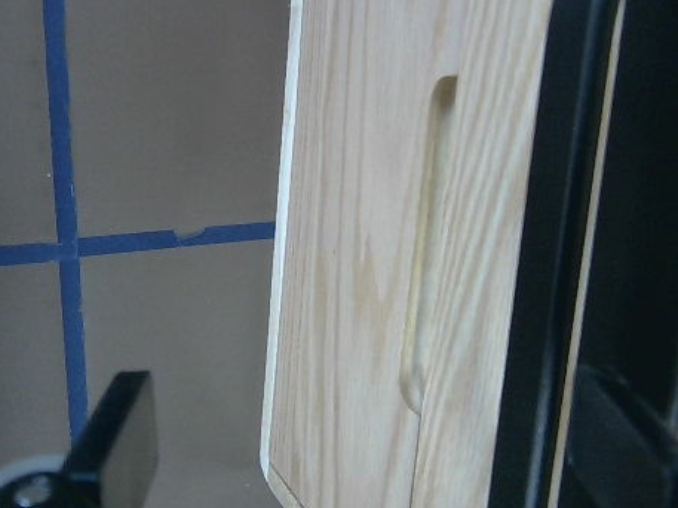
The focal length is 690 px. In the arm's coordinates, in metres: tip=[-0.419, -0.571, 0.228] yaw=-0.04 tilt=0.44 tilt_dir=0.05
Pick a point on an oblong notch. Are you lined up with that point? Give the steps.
Oblong notch: pixel (426, 241)
Where the gripper would land: (158, 231)
Error right in the picture: about 0.066 m
Error up in the picture: about 0.015 m
Picture right, in the arm's axes = (cos(yaw), sin(yaw)) = (cos(-0.04), sin(-0.04)) = (0.999, -0.040)
Picture up, in the arm's axes = (-sin(yaw), cos(yaw)) = (0.040, 0.999)
Move = error right * picture right + error up * picture up = 0.066 * (0.999, -0.040) + 0.015 * (0.040, 0.999) = (0.067, 0.012) m
Target = tip + move = (-0.419, -0.571) + (0.067, 0.012) = (-0.352, -0.559) m
Length of the move = sqrt(0.067^2 + 0.012^2) = 0.068 m
Lined up (within 0.02 m)? 0.068 >= 0.02, so no
